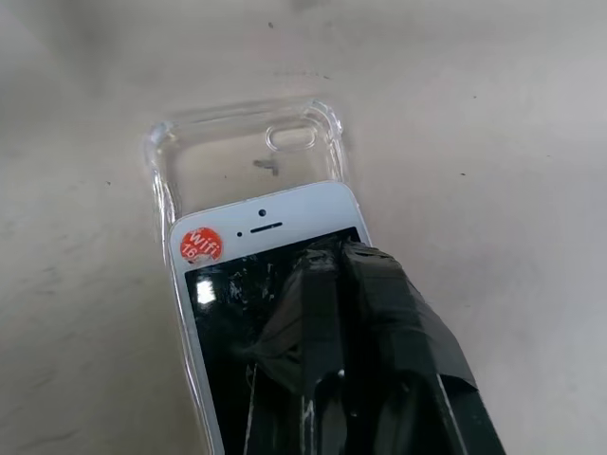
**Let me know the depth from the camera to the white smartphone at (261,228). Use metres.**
0.101 m

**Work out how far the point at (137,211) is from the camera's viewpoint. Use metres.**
0.106 m

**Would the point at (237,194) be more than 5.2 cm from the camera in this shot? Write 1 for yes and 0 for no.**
1

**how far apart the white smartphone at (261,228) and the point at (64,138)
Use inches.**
2.4 in

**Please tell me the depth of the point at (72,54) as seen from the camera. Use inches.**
4.3 in

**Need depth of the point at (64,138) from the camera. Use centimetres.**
10.5 cm

